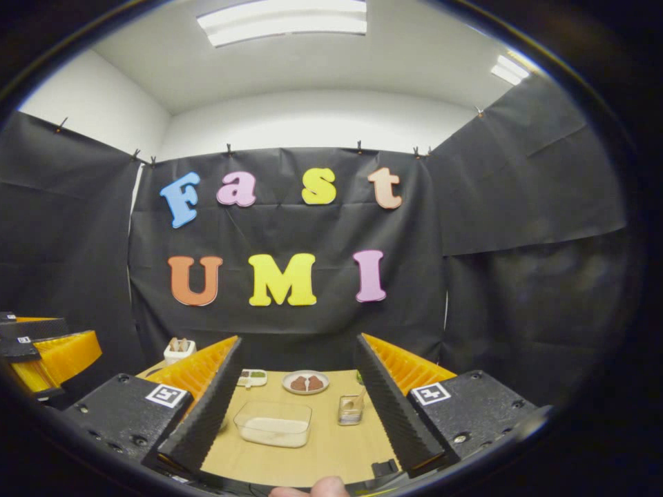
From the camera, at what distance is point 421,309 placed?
1161 millimetres

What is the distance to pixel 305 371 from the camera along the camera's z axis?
2.854 feet

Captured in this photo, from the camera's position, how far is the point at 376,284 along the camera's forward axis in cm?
118.2

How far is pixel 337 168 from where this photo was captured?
1.316 meters

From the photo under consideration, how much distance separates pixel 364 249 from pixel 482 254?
0.671 meters

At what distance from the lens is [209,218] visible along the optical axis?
1.080 meters

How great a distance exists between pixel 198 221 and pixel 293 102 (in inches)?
67.19

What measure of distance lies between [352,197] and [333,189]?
0.404 ft

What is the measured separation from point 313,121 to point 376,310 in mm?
1811

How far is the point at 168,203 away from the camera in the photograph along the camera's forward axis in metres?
1.013

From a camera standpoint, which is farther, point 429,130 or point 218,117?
point 429,130

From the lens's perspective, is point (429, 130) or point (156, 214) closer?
point (156, 214)

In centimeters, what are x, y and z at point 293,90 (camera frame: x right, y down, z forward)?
(-32.1, -197.7, 181.3)

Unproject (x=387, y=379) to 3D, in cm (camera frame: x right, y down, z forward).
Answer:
(3.2, 7.5, 9.2)

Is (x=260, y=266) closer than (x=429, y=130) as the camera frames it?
Yes

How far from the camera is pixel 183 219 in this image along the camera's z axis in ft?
3.361

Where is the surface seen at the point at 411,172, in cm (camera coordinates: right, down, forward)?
(57.1, -58.2, 137.5)

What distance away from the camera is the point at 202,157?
1121 mm

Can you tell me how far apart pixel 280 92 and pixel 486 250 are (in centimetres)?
248.2

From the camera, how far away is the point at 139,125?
110.9cm

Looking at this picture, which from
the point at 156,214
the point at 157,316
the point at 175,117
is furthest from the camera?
the point at 175,117

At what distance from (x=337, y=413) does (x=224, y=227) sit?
44.81 inches

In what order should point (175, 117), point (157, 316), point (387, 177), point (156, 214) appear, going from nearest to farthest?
1. point (157, 316)
2. point (156, 214)
3. point (387, 177)
4. point (175, 117)
